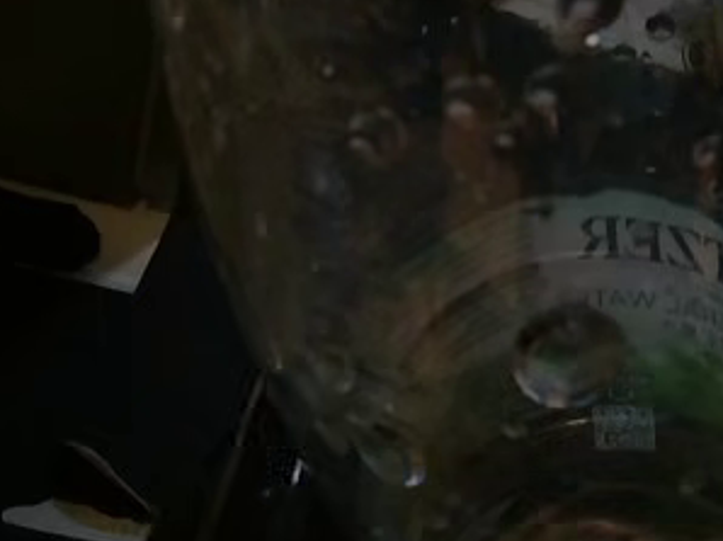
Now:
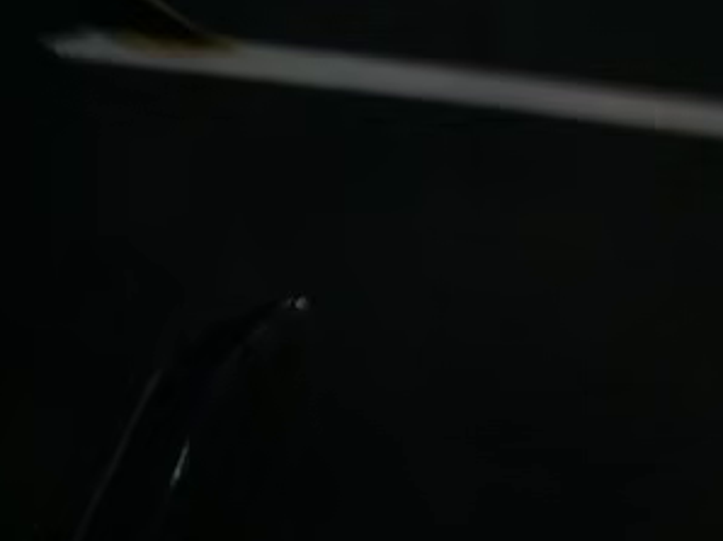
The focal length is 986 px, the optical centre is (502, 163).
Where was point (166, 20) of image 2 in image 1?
[124, 496]
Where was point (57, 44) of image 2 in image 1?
[7, 512]
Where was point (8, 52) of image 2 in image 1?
out of view
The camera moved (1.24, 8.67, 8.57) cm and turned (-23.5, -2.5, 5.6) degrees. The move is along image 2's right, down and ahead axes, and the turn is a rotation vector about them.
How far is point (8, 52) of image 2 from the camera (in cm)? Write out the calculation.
Same point in image 1: out of view, so can't triangulate
Depth by eye ≈ 92.4 cm
